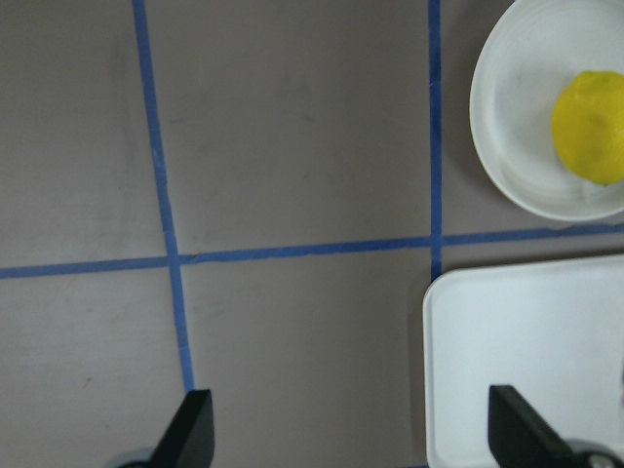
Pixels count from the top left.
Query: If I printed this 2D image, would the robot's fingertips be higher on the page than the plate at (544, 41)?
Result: no
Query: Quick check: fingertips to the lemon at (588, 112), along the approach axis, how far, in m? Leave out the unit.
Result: 0.190
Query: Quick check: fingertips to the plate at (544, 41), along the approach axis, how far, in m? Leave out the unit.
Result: 0.236
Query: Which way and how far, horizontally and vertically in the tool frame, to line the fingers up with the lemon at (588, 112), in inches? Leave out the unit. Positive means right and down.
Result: +7.5, -5.0
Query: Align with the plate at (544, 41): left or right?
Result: right
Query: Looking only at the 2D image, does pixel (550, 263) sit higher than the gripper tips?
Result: yes
